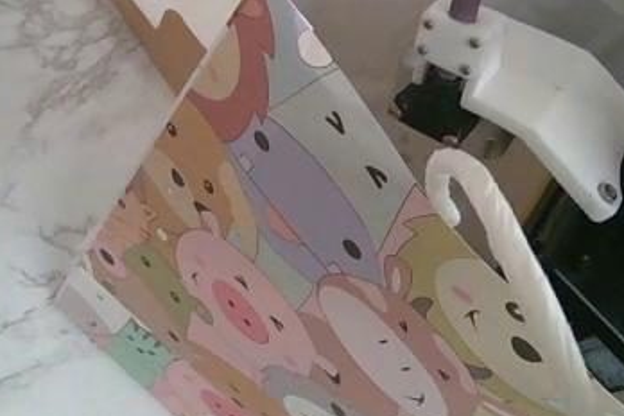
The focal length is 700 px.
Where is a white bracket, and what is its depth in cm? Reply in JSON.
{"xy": [535, 85], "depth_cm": 20.6}
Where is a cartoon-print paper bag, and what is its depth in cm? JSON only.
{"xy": [323, 330], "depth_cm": 22.3}
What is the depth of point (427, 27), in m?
0.207
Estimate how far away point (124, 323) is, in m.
0.322
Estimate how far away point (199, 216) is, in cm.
22.7
